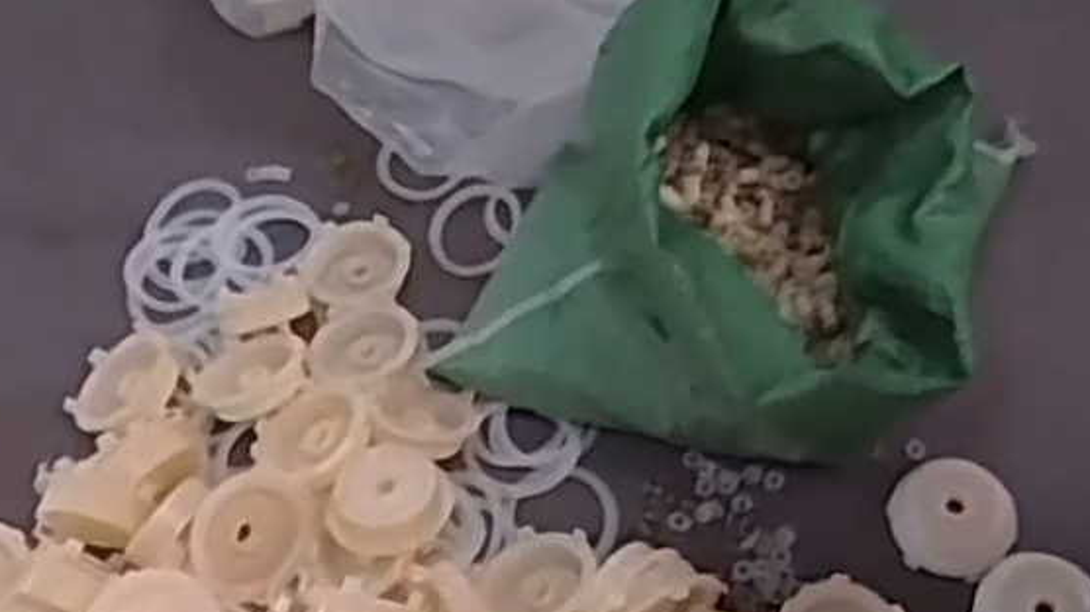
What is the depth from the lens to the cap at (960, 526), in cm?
59.4
